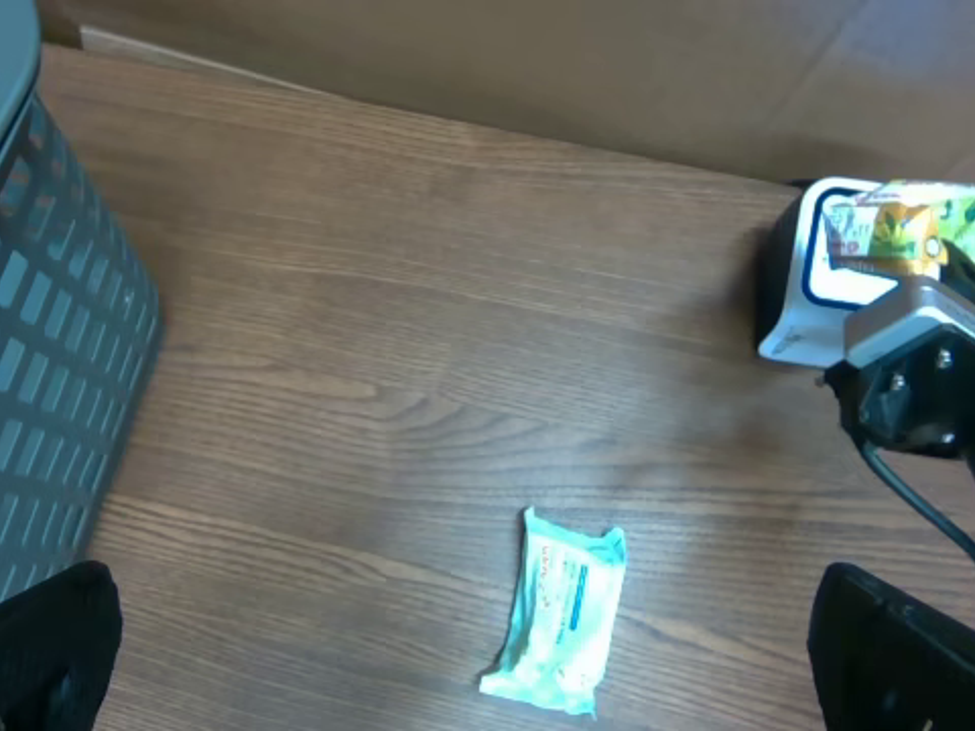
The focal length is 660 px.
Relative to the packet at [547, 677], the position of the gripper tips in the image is higher.
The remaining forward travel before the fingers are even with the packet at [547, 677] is 0.227 m.
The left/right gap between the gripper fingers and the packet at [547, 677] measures 0.061 m to the right.
